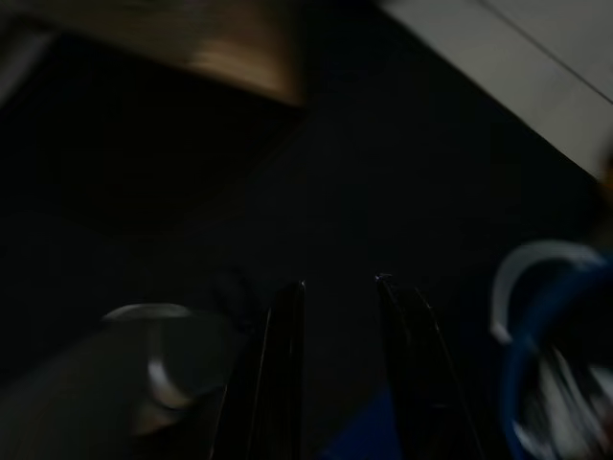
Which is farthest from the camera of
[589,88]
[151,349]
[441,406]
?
[589,88]

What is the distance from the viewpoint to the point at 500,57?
0.621 metres

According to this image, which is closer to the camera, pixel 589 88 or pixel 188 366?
pixel 188 366

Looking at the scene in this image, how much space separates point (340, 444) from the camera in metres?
0.596

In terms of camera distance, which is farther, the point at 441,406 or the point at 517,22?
the point at 517,22

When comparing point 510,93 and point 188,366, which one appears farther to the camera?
point 510,93

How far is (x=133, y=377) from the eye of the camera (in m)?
0.294

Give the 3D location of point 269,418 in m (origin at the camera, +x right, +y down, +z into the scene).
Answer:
(-0.006, 0.033, 0.065)

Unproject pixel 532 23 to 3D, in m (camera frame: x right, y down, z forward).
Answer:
(0.381, -0.336, 0.620)

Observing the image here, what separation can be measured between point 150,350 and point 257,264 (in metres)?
0.317

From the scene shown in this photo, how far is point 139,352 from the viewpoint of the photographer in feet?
0.999

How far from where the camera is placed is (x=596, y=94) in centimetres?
61.1

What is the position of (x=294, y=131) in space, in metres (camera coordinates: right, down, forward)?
(-0.015, -0.154, 0.623)

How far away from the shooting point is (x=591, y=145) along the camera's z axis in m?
0.605

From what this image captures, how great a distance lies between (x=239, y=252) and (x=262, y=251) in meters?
0.038

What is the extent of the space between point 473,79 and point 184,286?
58.9 centimetres

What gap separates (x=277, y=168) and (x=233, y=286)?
0.206 metres

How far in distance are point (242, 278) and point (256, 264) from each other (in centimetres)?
3.2

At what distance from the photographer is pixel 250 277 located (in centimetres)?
62.0

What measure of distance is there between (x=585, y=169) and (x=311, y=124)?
0.450 metres

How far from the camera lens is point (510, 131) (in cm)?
61.4

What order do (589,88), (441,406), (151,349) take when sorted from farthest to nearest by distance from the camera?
(589,88)
(151,349)
(441,406)

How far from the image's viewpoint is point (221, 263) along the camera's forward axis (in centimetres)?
62.5
